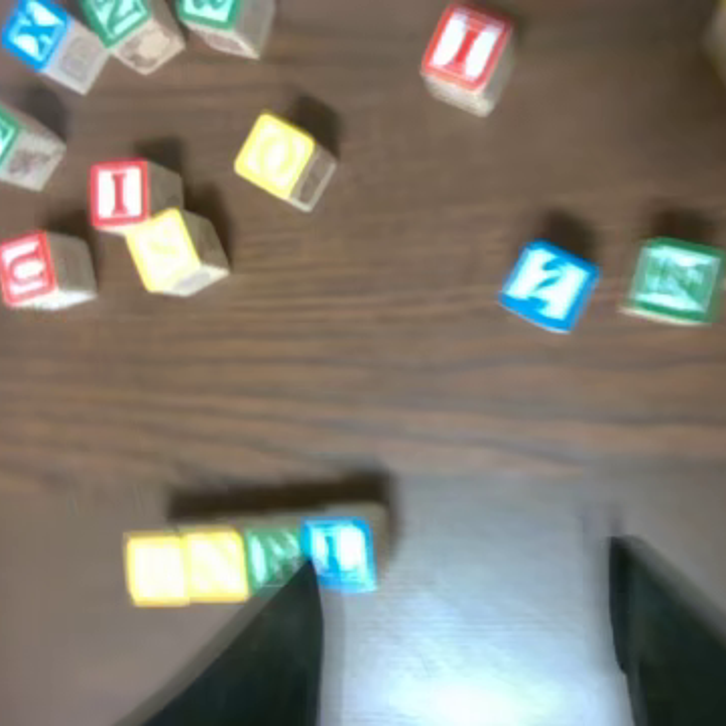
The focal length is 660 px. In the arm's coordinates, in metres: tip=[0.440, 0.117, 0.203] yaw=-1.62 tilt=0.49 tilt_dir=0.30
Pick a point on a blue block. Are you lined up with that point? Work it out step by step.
Blue block: pixel (549, 283)
Where the gripper would land: (531, 451)
Error right in the image ≈ 0.009 m
Error up in the image ≈ 0.073 m
Image right, in the arm's axes = (cos(yaw), sin(yaw)) = (cos(-1.62), sin(-1.62)) = (-0.049, -0.999)
Image up, in the arm's axes = (-sin(yaw), cos(yaw)) = (0.999, -0.049)
Move = error right × image right + error up × image up = 0.009 × (-0.049, -0.999) + 0.073 × (0.999, -0.049) = (0.072, -0.013) m
New position = tip + move = (0.440, 0.117) + (0.072, -0.013) = (0.512, 0.104) m
Distance to move = √(0.072² + (-0.013)²) = 0.073 m
Lined up (within 0.02 m)? 0.073 ≥ 0.02, so no
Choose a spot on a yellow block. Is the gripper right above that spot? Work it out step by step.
Yellow block: pixel (156, 547)
Where the gripper would land: (531, 451)
Error right in the image ≈ -0.172 m
Error up in the image ≈ -0.048 m
Image right, in the arm's axes = (cos(yaw), sin(yaw)) = (cos(-1.62), sin(-1.62)) = (-0.049, -0.999)
Image up, in the arm's axes = (-sin(yaw), cos(yaw)) = (0.999, -0.049)
Move = error right × image right + error up × image up = -0.172 × (-0.049, -0.999) + (-0.048) × (0.999, -0.049) = (-0.040, 0.174) m
New position = tip + move = (0.440, 0.117) + (-0.040, 0.174) = (0.400, 0.291) m
Distance to move = √((-0.040)² + 0.174²) = 0.179 m
Lined up (within 0.02 m)? 0.179 ≥ 0.02, so no
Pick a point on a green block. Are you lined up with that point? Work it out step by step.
Green block: pixel (676, 289)
Where the gripper would land: (531, 451)
Error right in the image ≈ 0.060 m
Error up in the image ≈ 0.069 m
Image right, in the arm's axes = (cos(yaw), sin(yaw)) = (cos(-1.62), sin(-1.62)) = (-0.049, -0.999)
Image up, in the arm's axes = (-sin(yaw), cos(yaw)) = (0.999, -0.049)
Move = error right × image right + error up × image up = 0.060 × (-0.049, -0.999) + 0.069 × (0.999, -0.049) = (0.066, -0.063) m
New position = tip + move = (0.440, 0.117) + (0.066, -0.063) = (0.506, 0.054) m
Distance to move = √(0.066² + (-0.063)²) = 0.091 m
Lined up (within 0.02 m)? 0.091 ≥ 0.02, so no
